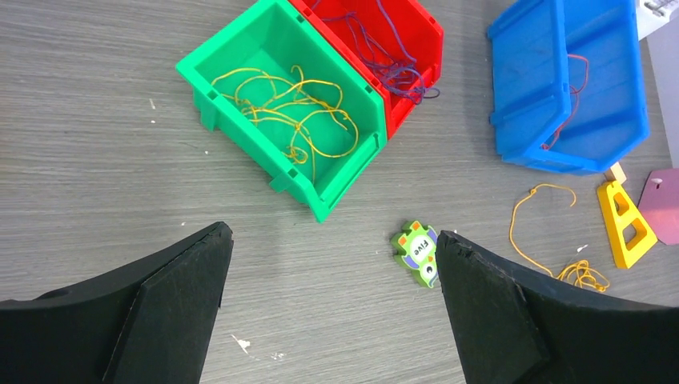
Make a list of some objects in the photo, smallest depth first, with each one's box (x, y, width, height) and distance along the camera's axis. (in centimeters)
- green plastic bin: [176, 0, 211, 222], 34.8 cm
- yellow string: [211, 65, 148, 118], 37.7 cm
- red plastic bin: [288, 0, 156, 139], 38.3 cm
- green toy block: [391, 221, 47, 67], 39.0 cm
- purple string: [322, 0, 118, 105], 43.0 cm
- blue plastic bin: [488, 0, 161, 175], 43.5 cm
- yellow plastic part: [597, 181, 60, 88], 55.5 cm
- pink plastic part: [638, 168, 41, 77], 55.7 cm

